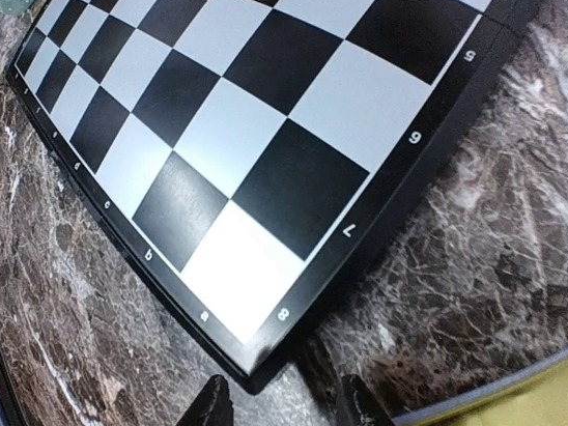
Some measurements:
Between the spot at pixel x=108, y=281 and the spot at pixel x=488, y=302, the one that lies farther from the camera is the spot at pixel x=108, y=281.
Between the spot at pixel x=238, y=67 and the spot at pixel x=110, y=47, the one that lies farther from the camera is the spot at pixel x=110, y=47.
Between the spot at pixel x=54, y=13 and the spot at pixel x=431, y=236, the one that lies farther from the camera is the spot at pixel x=54, y=13.
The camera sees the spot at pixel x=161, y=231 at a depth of 12 centimeters.
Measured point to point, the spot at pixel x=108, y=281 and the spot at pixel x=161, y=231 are 6 centimeters apart.
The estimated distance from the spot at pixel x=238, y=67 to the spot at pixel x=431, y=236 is 8 centimeters.
